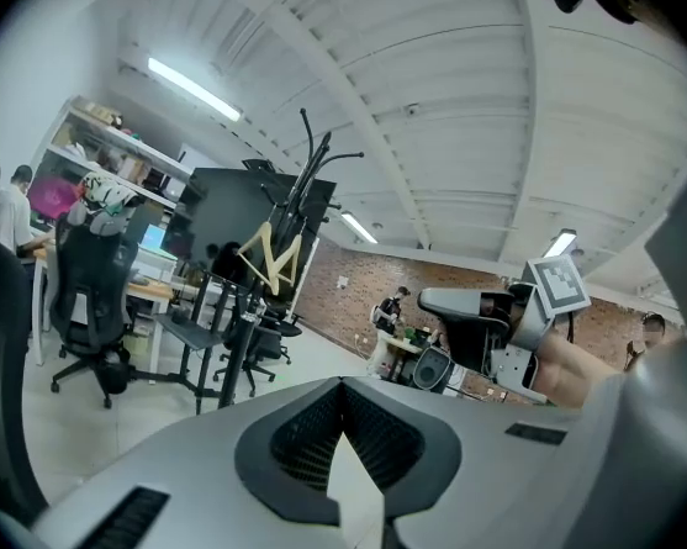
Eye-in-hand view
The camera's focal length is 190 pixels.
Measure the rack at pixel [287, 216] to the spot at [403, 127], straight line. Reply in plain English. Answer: It comes to 1.84 m.
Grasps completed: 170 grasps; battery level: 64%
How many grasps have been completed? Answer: 170 grasps have been completed.
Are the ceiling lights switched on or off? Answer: The ceiling lights are switched on.
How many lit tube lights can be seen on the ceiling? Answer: Three
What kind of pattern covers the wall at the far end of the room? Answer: A reddish-brown brick pattern
